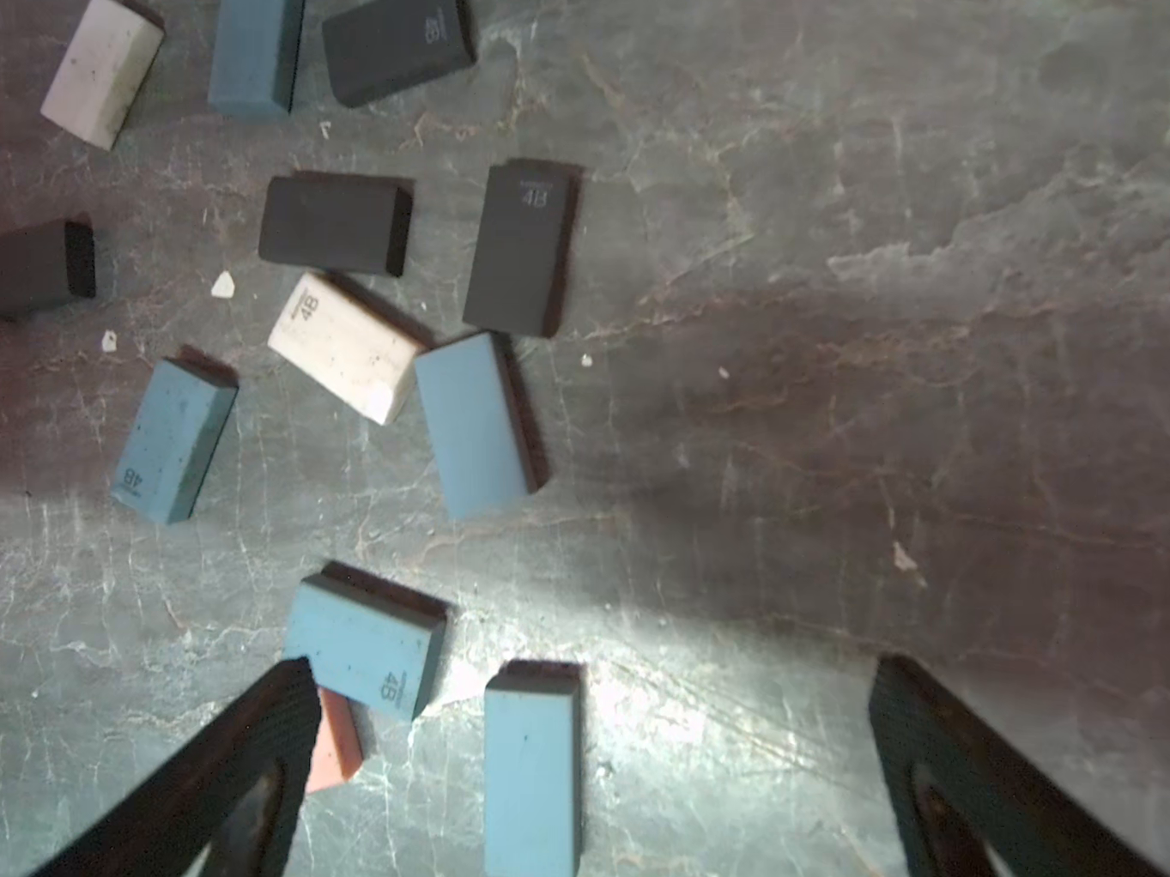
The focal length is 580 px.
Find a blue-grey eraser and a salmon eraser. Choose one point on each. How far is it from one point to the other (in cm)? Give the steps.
Blue-grey eraser: pixel (176, 424), depth: about 18.1 cm
Salmon eraser: pixel (336, 756), depth: about 16.3 cm
Offset across the image: about 10.4 cm
Depth offset = 18.1 - 16.3 = 1.8 cm
Straight-line distance = sqrt(offset across the image^2 + depth offset^2) = sqrt(10.4^2 + 1.8^2) = 10.6 cm
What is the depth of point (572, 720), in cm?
15.2
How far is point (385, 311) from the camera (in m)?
0.18
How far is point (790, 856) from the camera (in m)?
0.15
